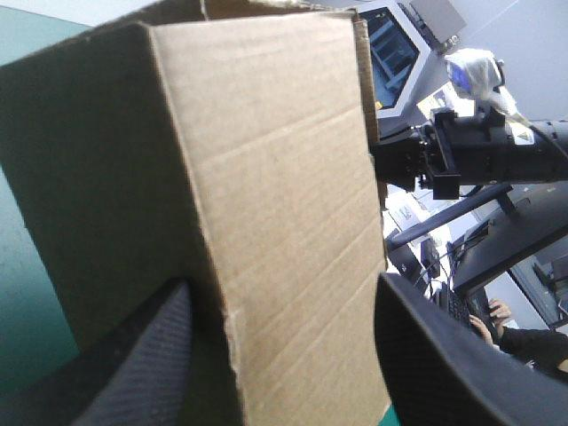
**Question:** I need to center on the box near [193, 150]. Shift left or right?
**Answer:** Left.

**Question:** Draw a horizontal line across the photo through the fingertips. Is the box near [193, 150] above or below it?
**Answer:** Above.

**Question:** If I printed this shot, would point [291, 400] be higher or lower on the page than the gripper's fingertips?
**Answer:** Lower.

